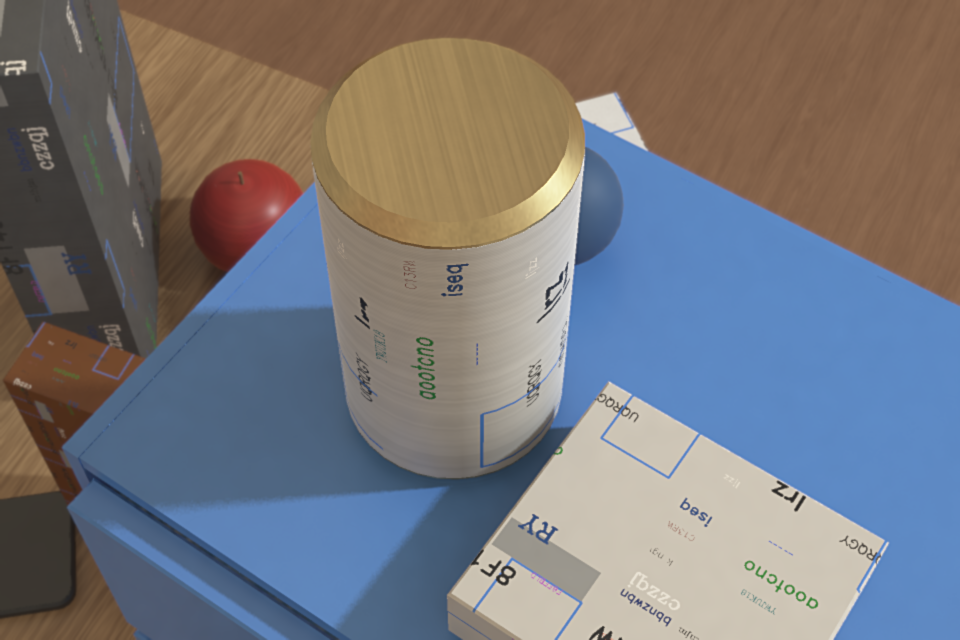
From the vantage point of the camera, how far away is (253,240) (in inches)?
36.31

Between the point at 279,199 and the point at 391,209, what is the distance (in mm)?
610

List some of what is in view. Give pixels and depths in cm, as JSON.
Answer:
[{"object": "box", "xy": [660, 544], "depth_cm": 38.8}]

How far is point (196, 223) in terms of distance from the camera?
3.061 feet

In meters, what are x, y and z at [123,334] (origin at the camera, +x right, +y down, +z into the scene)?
(-0.212, 0.009, 0.860)

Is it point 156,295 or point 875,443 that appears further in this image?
point 156,295

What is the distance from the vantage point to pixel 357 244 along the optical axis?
341mm

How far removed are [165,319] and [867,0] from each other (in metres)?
1.37

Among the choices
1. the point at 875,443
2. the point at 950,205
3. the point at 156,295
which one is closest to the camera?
the point at 875,443

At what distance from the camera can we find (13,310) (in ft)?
3.14

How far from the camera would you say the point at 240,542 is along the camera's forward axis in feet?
1.37

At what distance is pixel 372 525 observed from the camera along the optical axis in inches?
16.53

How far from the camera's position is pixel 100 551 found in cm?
45.0

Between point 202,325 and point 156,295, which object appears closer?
point 202,325

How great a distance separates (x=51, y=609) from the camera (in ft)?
2.75

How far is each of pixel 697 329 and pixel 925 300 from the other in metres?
0.07

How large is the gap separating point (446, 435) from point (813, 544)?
0.10m

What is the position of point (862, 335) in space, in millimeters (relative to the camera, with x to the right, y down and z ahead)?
(121, 5, 457)
